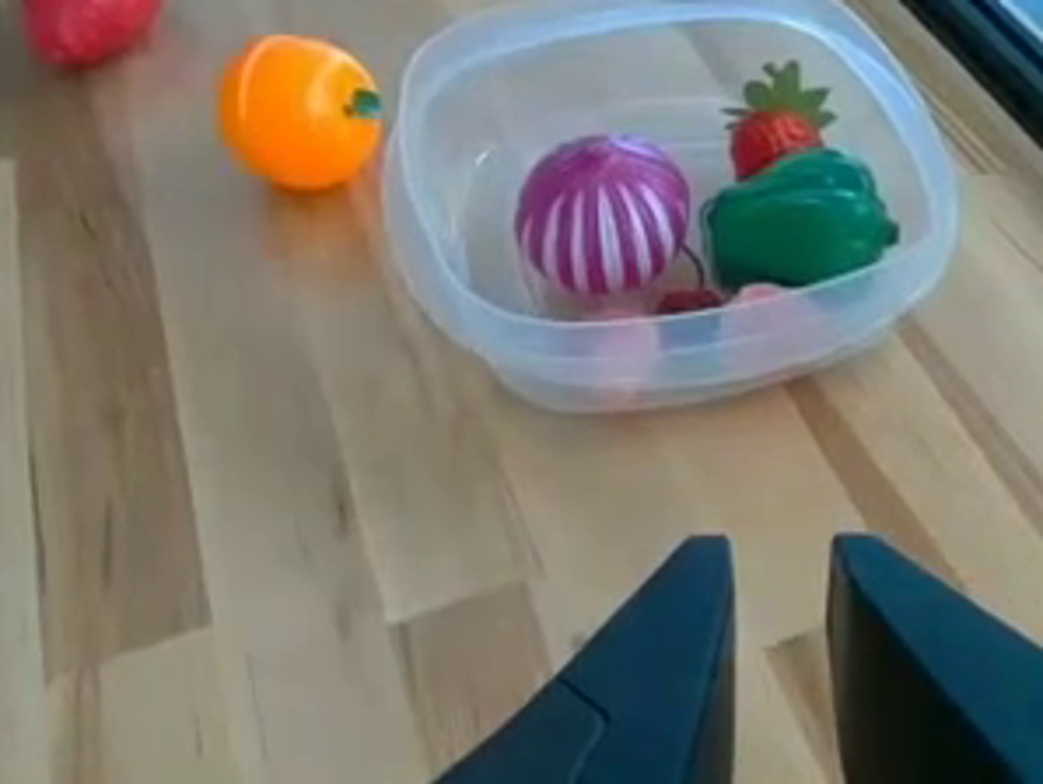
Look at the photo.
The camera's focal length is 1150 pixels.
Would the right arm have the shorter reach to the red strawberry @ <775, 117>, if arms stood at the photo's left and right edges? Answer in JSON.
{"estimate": "yes"}

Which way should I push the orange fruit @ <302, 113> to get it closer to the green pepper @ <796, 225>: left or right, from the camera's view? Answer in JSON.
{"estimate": "right"}

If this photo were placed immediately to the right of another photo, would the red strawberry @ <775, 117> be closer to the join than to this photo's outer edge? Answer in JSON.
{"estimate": "no"}

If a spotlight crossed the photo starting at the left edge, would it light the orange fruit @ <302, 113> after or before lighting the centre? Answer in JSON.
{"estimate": "before"}

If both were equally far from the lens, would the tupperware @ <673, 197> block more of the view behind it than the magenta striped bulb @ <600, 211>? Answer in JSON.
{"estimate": "yes"}

